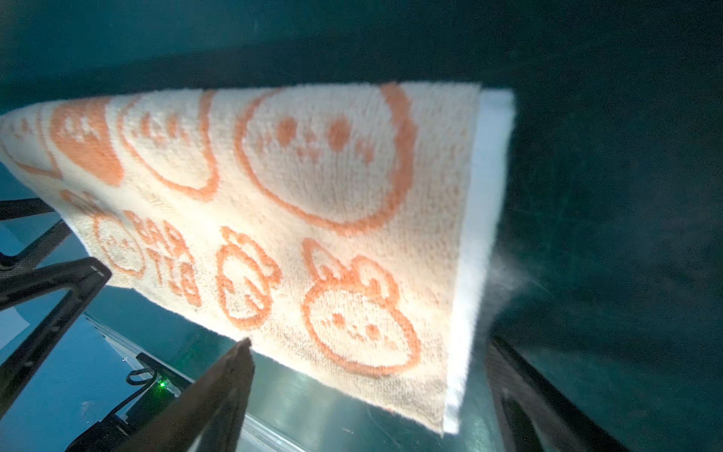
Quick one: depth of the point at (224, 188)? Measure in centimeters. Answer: 8.8 centimeters
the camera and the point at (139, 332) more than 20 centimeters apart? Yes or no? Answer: yes
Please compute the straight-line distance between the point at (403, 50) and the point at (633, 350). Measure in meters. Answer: 0.105 meters
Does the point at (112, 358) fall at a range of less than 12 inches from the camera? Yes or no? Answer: no
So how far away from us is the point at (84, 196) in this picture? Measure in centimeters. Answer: 14.1 centimeters
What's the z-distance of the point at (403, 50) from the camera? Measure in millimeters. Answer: 62 millimeters
